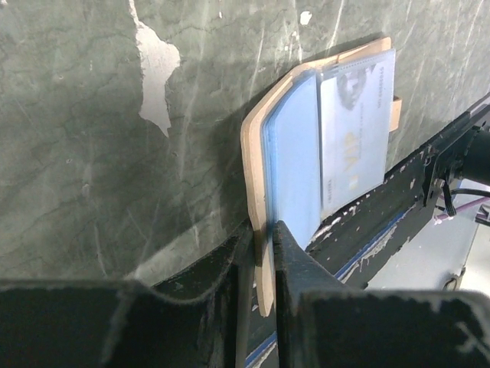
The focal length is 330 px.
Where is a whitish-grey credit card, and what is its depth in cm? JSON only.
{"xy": [355, 95], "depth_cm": 19.5}
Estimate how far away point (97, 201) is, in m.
0.119
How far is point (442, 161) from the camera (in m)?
0.364
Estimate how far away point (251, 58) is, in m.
0.146
